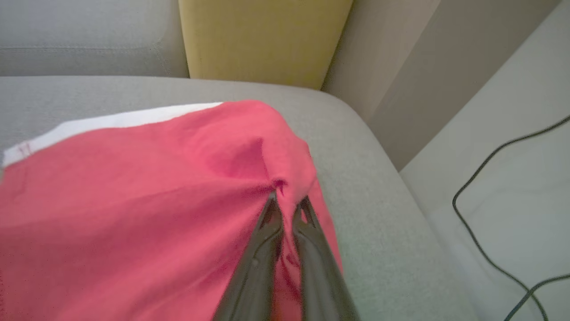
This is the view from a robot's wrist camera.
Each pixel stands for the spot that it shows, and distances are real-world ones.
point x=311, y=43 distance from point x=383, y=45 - 135 mm
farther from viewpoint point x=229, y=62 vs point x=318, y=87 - point x=318, y=87
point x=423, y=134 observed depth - 476 mm
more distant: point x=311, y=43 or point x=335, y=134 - point x=311, y=43
